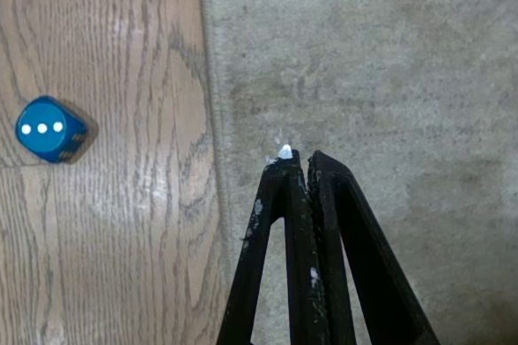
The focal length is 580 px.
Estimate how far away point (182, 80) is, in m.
0.568
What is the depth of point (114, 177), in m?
0.570
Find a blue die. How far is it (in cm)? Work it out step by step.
Location: (49, 128)
Opposite edges: (24, 110), (75, 151)
Apparent span = √((75 - 24)² + (151 - 110)²) = 65 px
True span ≈ 5.8 cm
Depth = focal length · true span / apparent span = 580 · 5.8 / 65 = 51.8 cm
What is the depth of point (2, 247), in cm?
57.3
